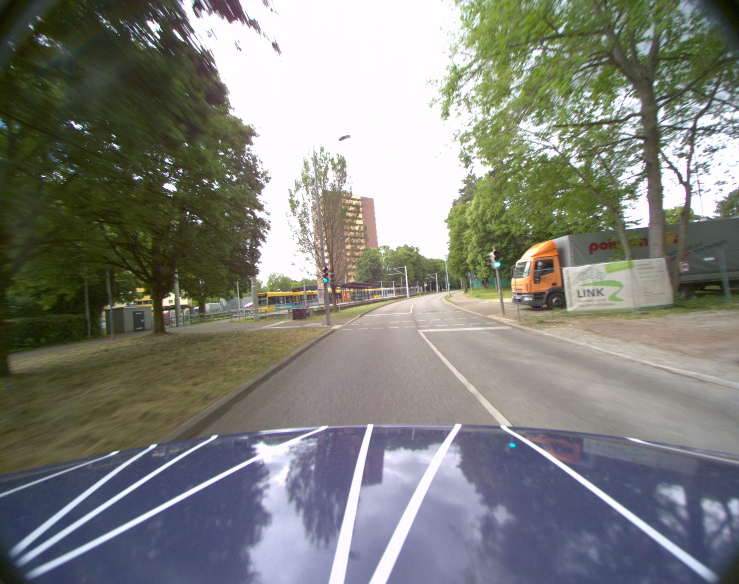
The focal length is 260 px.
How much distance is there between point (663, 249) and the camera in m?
9.14

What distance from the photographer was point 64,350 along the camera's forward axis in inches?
447

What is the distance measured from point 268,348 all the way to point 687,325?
11.4 m

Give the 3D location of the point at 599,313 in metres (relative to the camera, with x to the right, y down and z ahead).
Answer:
(8.21, 0.68, 9.33)

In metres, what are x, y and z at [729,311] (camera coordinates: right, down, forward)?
(10.90, 0.49, 7.90)

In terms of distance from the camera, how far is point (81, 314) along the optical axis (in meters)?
15.2

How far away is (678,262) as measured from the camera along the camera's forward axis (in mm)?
9395

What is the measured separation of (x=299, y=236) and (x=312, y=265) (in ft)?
7.87

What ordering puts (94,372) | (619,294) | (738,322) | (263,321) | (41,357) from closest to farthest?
(94,372), (738,322), (619,294), (41,357), (263,321)

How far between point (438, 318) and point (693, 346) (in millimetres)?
9156

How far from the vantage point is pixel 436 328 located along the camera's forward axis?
1074cm

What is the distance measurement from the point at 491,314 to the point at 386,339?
25.1ft

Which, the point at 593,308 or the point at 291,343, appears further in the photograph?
the point at 593,308

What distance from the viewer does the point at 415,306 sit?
24.9 metres

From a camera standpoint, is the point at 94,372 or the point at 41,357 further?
the point at 41,357

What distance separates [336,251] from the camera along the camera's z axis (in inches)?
879

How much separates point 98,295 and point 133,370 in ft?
49.4

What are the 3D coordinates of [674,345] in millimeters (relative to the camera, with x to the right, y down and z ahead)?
(6422, 1075, 5499)

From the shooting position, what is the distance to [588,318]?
30.8 feet

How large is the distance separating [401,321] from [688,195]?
39.1ft

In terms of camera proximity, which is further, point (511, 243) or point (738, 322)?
point (511, 243)

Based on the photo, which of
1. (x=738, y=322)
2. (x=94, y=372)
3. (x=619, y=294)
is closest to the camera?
(x=94, y=372)

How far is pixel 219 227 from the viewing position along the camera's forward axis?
630cm
